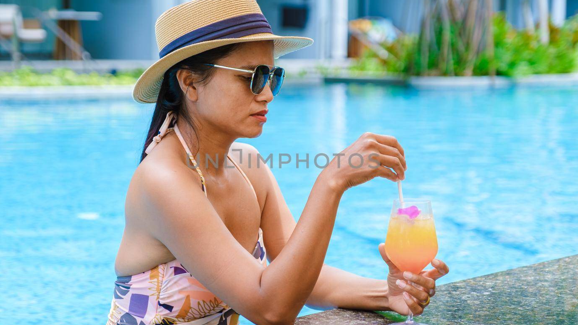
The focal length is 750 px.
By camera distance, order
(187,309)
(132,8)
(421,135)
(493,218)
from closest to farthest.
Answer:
(187,309)
(493,218)
(421,135)
(132,8)

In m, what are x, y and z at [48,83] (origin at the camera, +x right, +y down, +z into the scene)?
(-4.16, -1.36, 12.86)

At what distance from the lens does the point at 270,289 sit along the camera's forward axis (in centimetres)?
171

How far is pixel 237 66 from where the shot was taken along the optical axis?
6.21 ft

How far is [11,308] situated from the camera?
12.8 feet

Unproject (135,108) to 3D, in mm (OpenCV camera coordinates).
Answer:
(-2483, -873, 12027)

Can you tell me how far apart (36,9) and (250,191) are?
1831 cm

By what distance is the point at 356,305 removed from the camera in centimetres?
204

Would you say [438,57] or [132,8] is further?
[132,8]

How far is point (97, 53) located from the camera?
19797 mm

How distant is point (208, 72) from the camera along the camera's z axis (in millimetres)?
1892

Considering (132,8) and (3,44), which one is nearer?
(3,44)

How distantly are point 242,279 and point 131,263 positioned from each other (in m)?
0.36

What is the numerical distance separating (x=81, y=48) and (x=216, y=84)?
15.8 m

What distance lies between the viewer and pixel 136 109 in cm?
1192

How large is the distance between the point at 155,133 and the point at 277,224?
47 centimetres

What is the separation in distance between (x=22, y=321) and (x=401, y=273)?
2.50 m

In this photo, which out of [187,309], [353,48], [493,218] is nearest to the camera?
[187,309]

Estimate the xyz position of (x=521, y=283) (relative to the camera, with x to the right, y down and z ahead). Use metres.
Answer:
(0.72, 0.38, 2.33)

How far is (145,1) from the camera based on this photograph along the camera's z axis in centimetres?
1873

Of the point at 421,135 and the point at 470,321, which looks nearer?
the point at 470,321

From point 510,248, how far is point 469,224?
589 mm

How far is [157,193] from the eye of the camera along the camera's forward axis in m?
1.78
